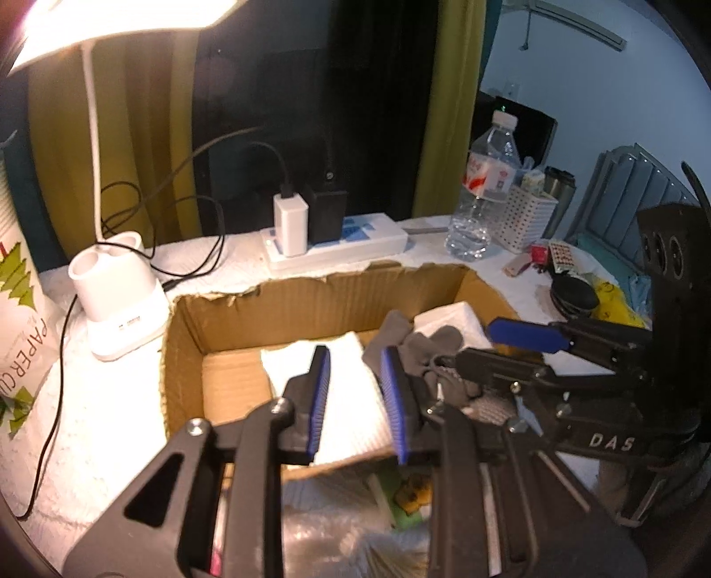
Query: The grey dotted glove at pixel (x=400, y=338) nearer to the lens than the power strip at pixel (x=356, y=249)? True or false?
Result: True
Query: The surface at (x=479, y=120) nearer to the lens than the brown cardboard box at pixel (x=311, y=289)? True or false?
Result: False
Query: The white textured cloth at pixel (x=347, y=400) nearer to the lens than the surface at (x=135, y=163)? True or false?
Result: True
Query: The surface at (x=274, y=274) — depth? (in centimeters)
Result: 29.8 centimeters
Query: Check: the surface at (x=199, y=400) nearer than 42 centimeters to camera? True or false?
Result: True
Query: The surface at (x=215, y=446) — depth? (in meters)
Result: 0.064 meters
